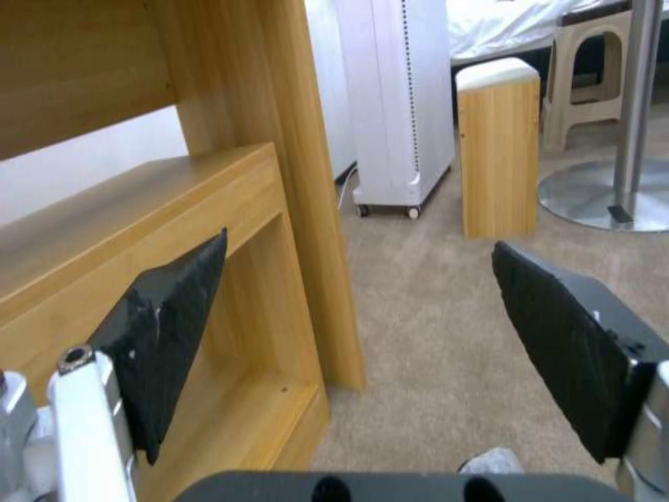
**Question:** I need the actual distance from the point at (431, 363) to the point at (454, 67), not the on-screen one.
**Answer:** ~171.3 cm

**Question:** distance from camera to the point at (548, 338)?
**Answer:** ~10.0 cm

**Question:** What's the camera depth reading for the point at (431, 363)?
**Answer:** ~92.6 cm

**Question:** Looking at this photo, what's the depth of the point at (316, 33)?
**Answer:** ~174.5 cm

**Question:** Which has more distance from the camera: the point at (525, 366) or the point at (200, 22)?
**Answer:** The point at (525, 366)

**Question:** Report the depth value at the point at (183, 61).
**Answer:** ~71.7 cm

**Question:** what is distance of the point at (454, 67) to the camera
**Answer:** ~213.8 cm

**Question:** I'm wondering how far the point at (316, 33) is from the point at (548, 338).
**Answer:** ~186.7 cm

